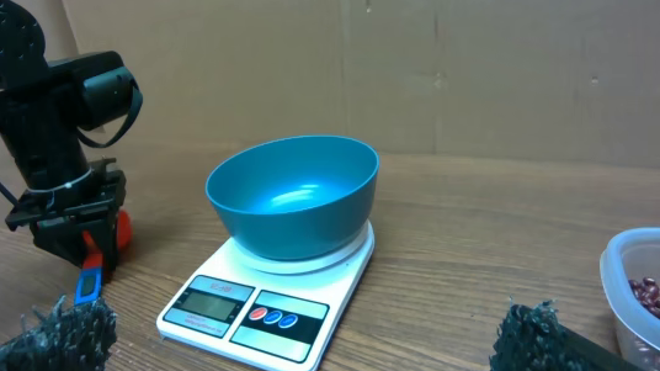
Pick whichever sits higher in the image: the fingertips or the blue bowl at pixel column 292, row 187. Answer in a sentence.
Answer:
In the image, the blue bowl at pixel column 292, row 187 appears higher than the fingertips.
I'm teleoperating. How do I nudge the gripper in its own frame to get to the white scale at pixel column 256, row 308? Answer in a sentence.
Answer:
It's 4.6 cm left, 17.2 cm down and 19.2 cm forward.
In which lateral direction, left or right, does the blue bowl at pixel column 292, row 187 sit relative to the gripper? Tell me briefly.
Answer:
Looks like left.
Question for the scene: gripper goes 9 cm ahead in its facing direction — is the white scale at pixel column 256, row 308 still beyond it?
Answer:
Yes.
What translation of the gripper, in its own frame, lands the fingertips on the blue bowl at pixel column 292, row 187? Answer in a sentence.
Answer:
Measured from the fingertips in the tool frame, the blue bowl at pixel column 292, row 187 lies 2.2 cm left, 13.3 cm down and 34.8 cm forward.
